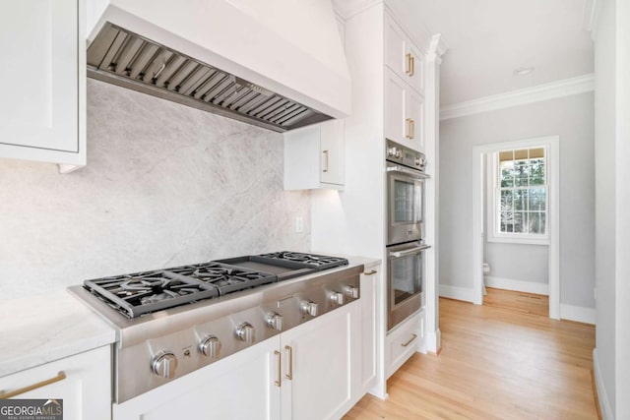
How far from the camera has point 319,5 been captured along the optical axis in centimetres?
173

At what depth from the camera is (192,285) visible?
1159 mm

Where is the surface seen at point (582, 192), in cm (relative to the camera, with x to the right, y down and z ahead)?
(306, -20, 345)

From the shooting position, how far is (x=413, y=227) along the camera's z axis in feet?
8.02

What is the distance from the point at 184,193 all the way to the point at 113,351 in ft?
3.03

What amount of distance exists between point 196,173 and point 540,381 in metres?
2.85

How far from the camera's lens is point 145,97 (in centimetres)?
146

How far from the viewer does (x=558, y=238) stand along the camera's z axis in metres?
3.57

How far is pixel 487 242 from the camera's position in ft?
16.7

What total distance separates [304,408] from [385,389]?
855 millimetres

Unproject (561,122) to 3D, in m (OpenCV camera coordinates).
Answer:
(2.94, -1.04, 3.59)

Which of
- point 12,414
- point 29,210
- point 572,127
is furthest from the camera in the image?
point 572,127

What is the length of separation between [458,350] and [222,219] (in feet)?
7.96

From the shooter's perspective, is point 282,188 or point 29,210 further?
point 282,188

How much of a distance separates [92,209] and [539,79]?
14.5 feet

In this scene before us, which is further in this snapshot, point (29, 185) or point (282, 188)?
point (282, 188)

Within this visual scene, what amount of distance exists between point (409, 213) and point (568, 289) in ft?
8.63

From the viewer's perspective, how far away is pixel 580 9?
7.52 feet

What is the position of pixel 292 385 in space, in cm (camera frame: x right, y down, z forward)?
(-10, 79, 137)

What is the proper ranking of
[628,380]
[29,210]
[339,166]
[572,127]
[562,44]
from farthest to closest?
[572,127] > [562,44] > [339,166] > [628,380] > [29,210]

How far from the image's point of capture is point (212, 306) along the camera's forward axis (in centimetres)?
102

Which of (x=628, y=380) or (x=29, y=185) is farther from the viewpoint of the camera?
(x=628, y=380)

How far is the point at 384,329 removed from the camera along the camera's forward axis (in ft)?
6.68
